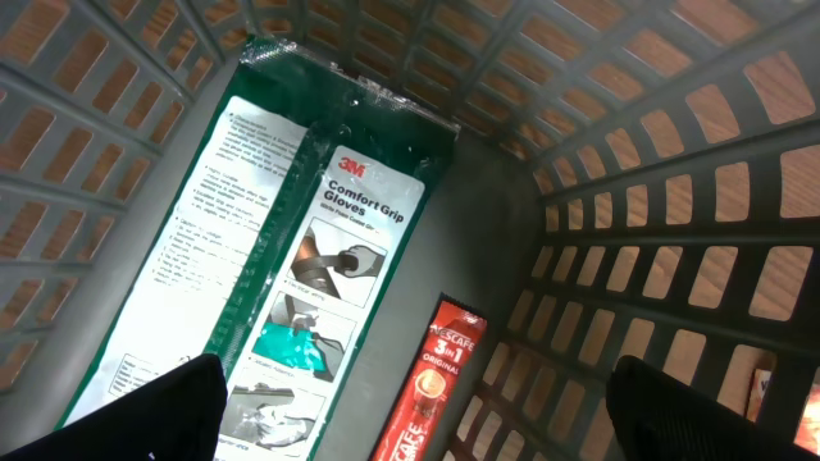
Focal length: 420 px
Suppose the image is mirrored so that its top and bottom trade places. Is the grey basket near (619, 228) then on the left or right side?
right
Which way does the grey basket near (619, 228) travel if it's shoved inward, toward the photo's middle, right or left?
left
